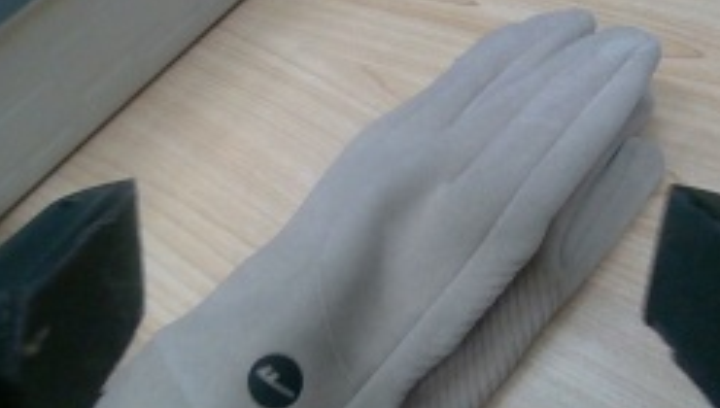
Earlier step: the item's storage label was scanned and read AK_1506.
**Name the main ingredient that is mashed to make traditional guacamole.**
Avocado

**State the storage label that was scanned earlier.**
AK_1506

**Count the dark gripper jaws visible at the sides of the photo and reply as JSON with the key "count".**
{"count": 2}

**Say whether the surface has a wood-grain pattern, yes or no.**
Yes, it does.

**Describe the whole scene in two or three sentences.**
Greyish-beige fabric handwear with a round black logo lies diagonally on a light wood-grain surface. Two dark gripper jaws show at the left and right edges. A pale, straight-edged object sits in the top left corner.

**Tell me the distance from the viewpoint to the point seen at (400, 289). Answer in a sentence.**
Measured from the camera, the point seen at (400, 289) is 7.3 inches away.

